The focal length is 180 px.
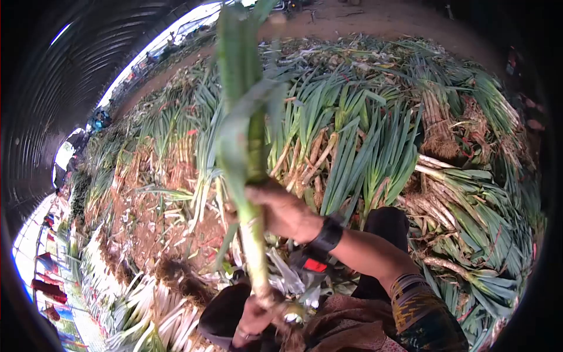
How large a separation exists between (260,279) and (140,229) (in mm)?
1714

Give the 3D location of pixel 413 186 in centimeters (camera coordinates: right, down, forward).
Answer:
(62.7, 6.8, 66.3)

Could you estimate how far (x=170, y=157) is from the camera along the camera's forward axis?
4.517 ft

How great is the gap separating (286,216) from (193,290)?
3.298 ft

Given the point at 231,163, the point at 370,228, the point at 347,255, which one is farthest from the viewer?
the point at 370,228

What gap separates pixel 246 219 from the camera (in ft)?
0.749

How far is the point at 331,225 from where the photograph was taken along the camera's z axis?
0.828 feet

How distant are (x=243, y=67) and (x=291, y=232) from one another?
0.239 meters

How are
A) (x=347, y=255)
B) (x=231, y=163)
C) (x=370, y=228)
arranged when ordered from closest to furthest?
1. (x=231, y=163)
2. (x=347, y=255)
3. (x=370, y=228)

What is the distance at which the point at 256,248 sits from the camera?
9.34 inches

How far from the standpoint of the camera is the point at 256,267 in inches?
9.55

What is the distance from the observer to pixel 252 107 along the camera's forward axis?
0.182 meters

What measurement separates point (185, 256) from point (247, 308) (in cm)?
97.0

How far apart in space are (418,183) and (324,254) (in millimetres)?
720

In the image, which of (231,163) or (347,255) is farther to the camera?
(347,255)

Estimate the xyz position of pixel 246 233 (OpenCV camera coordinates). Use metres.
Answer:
(-0.042, 0.085, 0.234)

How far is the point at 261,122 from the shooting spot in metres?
0.230

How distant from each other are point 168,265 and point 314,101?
1.360 m

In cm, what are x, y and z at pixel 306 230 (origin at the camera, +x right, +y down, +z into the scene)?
(4.2, 8.6, 25.4)

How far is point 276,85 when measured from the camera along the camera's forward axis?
201 millimetres

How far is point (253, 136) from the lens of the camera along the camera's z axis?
229mm
